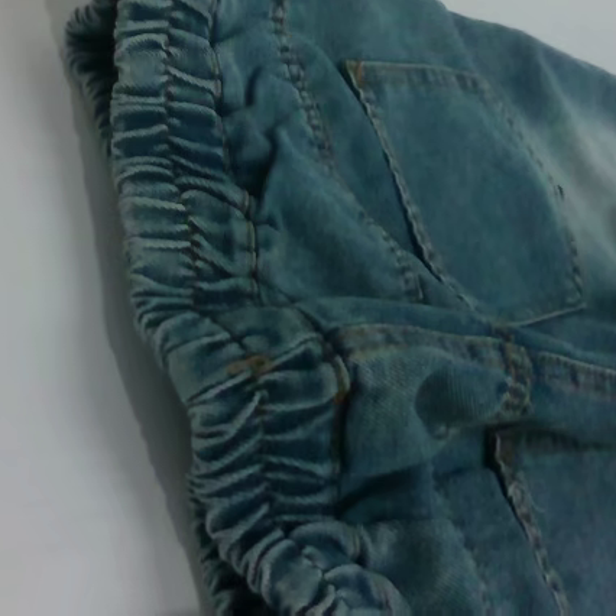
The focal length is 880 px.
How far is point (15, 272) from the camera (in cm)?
26.9
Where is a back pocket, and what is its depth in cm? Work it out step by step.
Position in the image: (480, 197)
Edge pixels: (429, 67), (528, 322)
Size in pixels = sqrt((528 - 429)^2 + (322 - 67)^2) = 274 px
Real size: about 12.6 cm
Distance from the camera = focal length * real size / size in pixels = 880 * 12.6 / 274 = 40.5 cm
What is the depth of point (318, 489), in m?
0.27
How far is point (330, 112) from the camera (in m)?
0.36
